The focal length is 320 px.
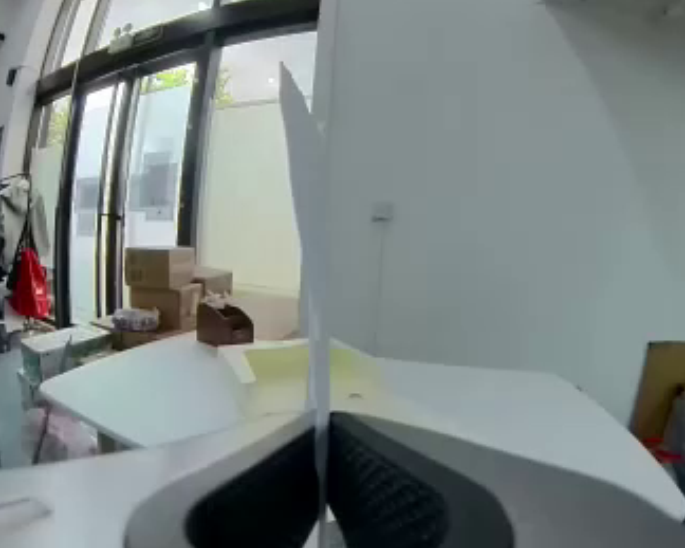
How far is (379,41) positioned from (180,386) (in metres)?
1.658

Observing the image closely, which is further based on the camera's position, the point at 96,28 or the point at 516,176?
the point at 96,28

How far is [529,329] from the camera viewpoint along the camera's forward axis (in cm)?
130.3

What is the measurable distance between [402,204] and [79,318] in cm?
299.1

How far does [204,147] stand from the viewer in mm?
1968

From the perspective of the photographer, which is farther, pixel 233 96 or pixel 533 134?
pixel 233 96

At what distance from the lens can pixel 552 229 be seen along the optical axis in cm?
125.2

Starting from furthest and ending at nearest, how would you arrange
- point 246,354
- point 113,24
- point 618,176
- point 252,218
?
point 113,24 > point 252,218 > point 618,176 > point 246,354

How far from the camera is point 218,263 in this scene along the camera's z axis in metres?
2.026

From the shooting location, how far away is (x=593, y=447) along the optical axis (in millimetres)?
447

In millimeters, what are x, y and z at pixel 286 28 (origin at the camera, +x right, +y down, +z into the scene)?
(-366, -1640, 1783)

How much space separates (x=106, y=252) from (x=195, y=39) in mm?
1802

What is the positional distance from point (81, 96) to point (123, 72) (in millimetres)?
661

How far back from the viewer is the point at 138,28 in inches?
80.96

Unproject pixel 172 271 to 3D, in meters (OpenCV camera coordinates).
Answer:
(-0.728, -0.004, 1.266)

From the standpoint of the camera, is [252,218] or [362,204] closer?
[362,204]

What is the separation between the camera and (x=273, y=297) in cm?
193.0

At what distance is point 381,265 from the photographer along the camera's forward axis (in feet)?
4.720

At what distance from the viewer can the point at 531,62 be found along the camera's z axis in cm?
119.9

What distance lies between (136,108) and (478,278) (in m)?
2.763

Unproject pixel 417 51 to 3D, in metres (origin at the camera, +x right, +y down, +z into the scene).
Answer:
(0.368, -1.058, 1.316)

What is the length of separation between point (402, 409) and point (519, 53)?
1596 millimetres

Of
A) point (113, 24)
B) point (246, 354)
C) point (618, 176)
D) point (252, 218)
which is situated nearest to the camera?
point (246, 354)
